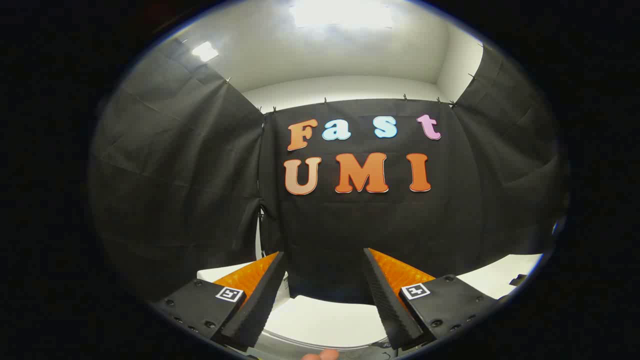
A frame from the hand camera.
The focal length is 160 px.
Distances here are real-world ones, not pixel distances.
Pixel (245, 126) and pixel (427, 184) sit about one hundred sixty-nine centimetres from each other.
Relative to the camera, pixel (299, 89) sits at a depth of two hundred one centimetres.
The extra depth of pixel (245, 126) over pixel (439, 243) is forty centimetres.
